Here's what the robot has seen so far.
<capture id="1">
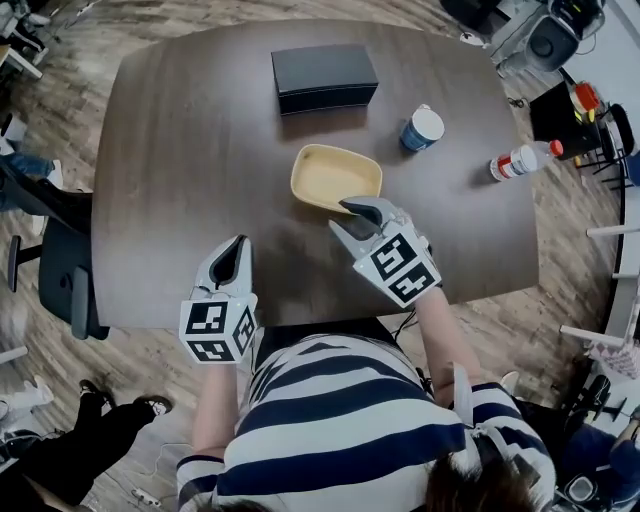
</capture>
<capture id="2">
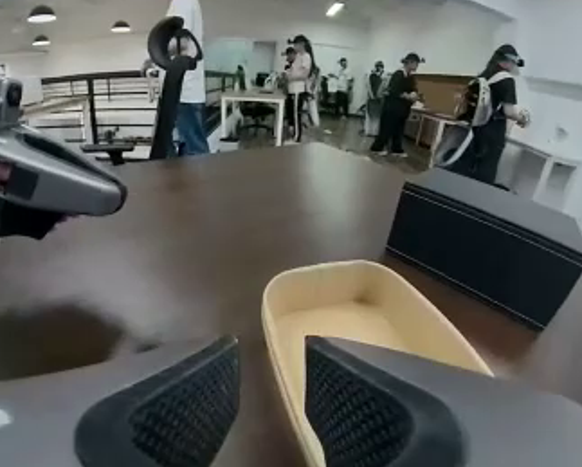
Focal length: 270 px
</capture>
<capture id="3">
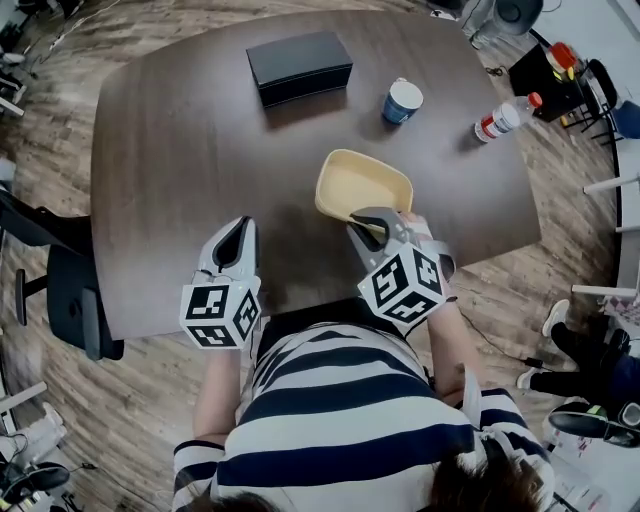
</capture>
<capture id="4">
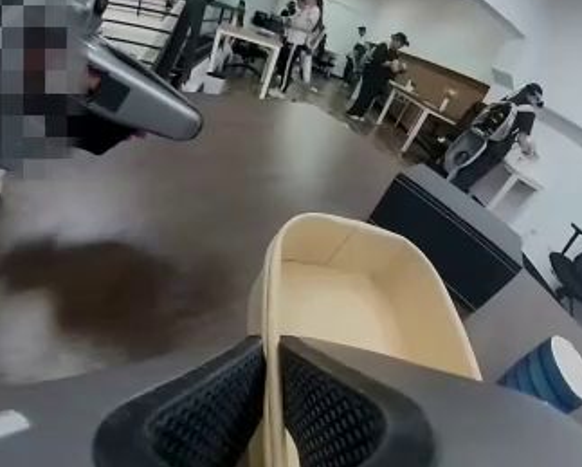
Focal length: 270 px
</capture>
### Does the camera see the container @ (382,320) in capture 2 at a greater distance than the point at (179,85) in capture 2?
no

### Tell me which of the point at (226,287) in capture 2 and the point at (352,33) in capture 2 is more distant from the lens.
point at (352,33) in capture 2

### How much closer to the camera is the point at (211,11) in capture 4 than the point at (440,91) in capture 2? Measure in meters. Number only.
1.456

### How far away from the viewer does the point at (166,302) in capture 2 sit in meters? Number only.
0.246

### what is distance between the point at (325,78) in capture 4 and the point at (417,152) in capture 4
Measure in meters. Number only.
2.348

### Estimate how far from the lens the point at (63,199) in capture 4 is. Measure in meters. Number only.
0.241

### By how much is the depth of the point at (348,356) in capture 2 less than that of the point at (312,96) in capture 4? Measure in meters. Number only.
4.016

